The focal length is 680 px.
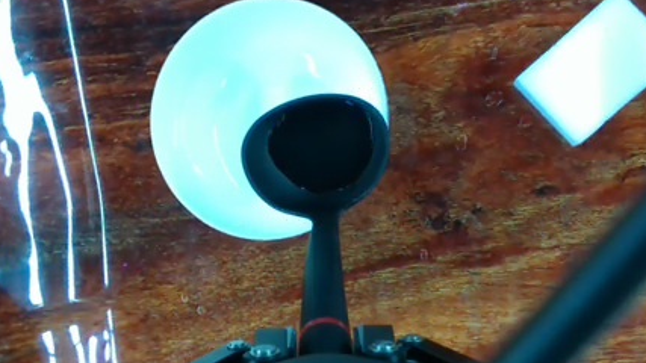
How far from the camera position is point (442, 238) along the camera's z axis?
56.9cm

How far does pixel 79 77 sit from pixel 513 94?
0.39m

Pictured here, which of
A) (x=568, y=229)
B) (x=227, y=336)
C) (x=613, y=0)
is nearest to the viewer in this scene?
(x=613, y=0)

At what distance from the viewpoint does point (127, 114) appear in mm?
620

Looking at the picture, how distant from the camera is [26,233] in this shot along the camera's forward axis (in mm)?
639

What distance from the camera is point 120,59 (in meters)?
0.62

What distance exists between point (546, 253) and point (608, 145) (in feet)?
0.33

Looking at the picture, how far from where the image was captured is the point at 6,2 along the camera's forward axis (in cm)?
63.9

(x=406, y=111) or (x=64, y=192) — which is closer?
(x=406, y=111)

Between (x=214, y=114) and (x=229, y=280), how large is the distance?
0.482 ft

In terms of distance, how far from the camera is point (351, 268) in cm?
58.3

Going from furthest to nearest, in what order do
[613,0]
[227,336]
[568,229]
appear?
[227,336] > [568,229] > [613,0]

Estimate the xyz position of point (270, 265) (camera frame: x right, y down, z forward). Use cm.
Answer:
(-4.6, 7.3, 59.7)

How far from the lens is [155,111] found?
0.53 meters

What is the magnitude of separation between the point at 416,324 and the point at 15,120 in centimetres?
40.9

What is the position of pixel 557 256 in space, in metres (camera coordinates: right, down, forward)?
(0.189, 0.060, 0.553)

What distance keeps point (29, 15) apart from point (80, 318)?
0.929 ft

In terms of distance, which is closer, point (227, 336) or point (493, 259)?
point (493, 259)

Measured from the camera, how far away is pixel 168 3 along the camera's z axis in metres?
0.61

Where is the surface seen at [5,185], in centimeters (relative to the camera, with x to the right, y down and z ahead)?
(-29.6, 0.3, 64.2)

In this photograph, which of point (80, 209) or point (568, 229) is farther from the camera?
point (80, 209)

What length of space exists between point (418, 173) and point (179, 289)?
236mm

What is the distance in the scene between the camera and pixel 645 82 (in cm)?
51.3
